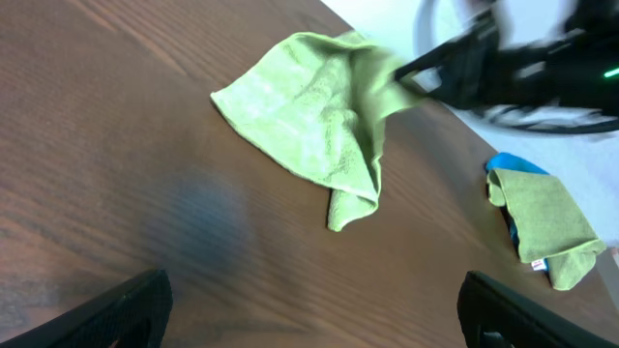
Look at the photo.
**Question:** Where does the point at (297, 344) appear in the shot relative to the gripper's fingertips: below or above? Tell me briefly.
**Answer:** The point at (297, 344) appears below the gripper's fingertips in the shot.

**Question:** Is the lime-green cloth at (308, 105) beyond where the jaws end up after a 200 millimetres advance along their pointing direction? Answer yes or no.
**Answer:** Yes

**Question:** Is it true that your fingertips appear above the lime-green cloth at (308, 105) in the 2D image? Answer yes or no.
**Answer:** No.

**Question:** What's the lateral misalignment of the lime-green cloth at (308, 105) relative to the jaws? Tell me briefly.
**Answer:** Maybe 5 millimetres to the left.

